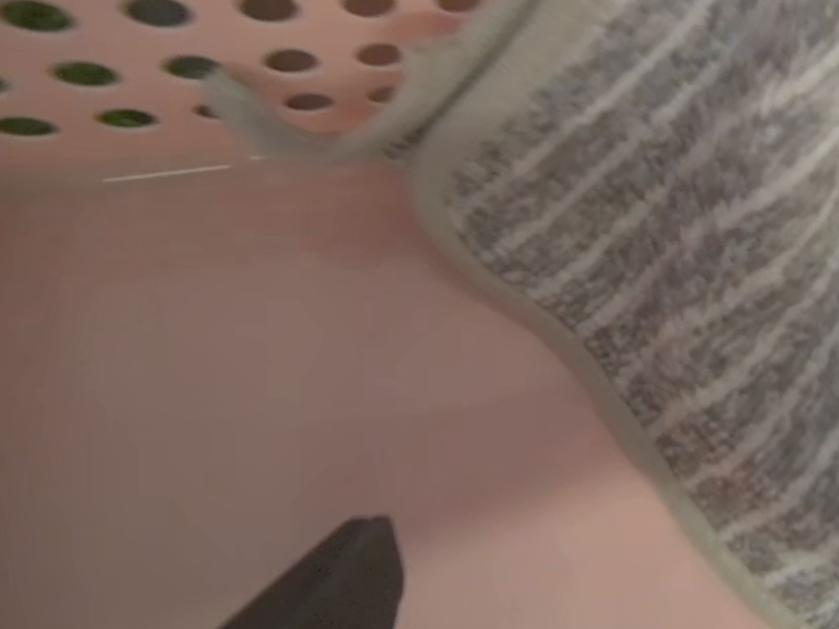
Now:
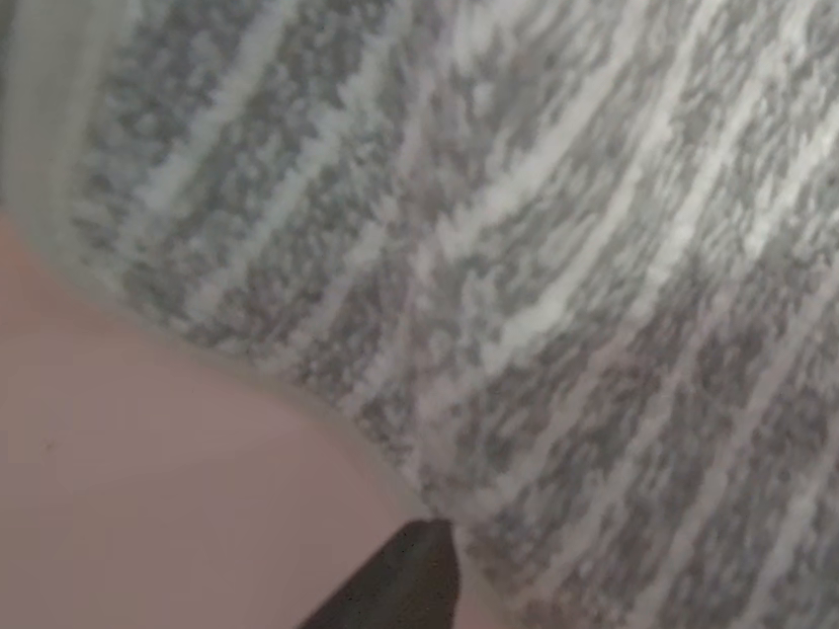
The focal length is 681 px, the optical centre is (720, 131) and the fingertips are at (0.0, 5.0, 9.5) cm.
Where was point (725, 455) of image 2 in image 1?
out of view
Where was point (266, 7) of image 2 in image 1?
[641, 61]
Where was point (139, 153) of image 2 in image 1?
[526, 138]
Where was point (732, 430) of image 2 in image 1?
out of view
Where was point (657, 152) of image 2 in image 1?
out of view
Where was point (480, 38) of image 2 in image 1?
[781, 99]
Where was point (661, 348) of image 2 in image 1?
[826, 316]
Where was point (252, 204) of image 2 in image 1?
[571, 179]
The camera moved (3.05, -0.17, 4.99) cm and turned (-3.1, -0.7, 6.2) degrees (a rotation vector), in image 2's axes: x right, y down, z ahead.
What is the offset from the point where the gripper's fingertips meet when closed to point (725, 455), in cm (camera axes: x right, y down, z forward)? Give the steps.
In image 1: out of view, so can't triangulate
Depth by eye ≈ 9.0 cm
Right of the camera ≈ 0.1 cm
Down from the camera ≈ 4.0 cm
Offset = (right, down, depth) - fingertips = (0.1, 4.0, 9.0) - (0.0, 5.0, 9.5) = (0.1, -1.0, -0.5) cm
Between the fingers? maybe
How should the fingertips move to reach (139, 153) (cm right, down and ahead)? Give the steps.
In image 1: (526, 138)
Lens distortion: small
Without the rotation = (526, 138) rotated by (3.1, 0.7, -6.2) degrees = (535, 122)
Shift in x = 535 - 139 = 396 px
Pixels from centre = 535 - 720 = -185 px
Depth = (focal length * move right - pixels from centre * move ahead) / shift = (681 * 3.05 - (-185) * 4.99) / 396 = (2077.05 - (-923.15)) / 396 = 3000.2 / 396 = 7.6 cm
Right of the camera = (x - centre x) * depth / focal length = (139 - 720) * 7.6 / 681 = -6.5 cm
Down from the camera = (y - centre y) * depth / focal length = (153 - 131) * 7.6 / 681 = 0.2 cm
Offset = (right, down, depth) - fingertips = (-6.5, 0.2, 7.6) - (0.0, 5.0, 9.5) = (-6.5, -4.8, -1.9) cm
Between the fingers? no
